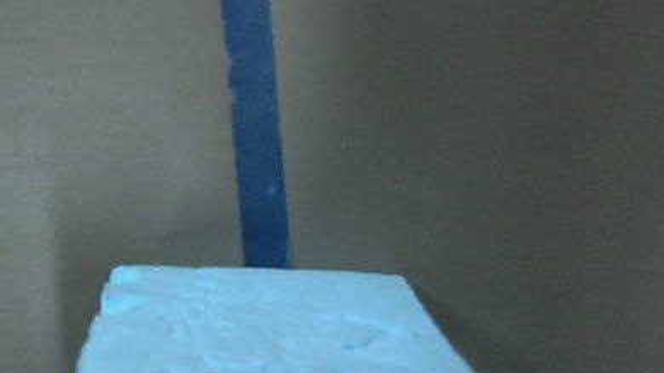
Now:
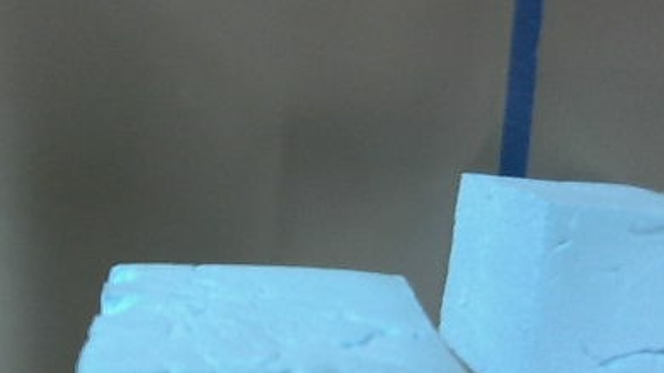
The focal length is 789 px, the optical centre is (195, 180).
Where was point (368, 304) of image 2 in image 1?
moved
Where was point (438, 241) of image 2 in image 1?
out of view
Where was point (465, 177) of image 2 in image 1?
out of view
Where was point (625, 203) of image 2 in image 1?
out of view
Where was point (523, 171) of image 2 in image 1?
out of view
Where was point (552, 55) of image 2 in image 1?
out of view
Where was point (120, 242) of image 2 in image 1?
out of view
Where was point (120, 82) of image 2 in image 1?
out of view
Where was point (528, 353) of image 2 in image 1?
out of view
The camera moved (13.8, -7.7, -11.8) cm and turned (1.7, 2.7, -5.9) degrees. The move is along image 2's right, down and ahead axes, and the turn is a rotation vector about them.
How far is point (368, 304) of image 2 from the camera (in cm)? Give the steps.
Same point in image 1: it moved, so can't triangulate
Depth by eye ≈ 13.8 cm
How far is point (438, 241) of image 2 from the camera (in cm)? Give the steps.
Same point in image 1: out of view, so can't triangulate
Depth by eye ≈ 28.1 cm
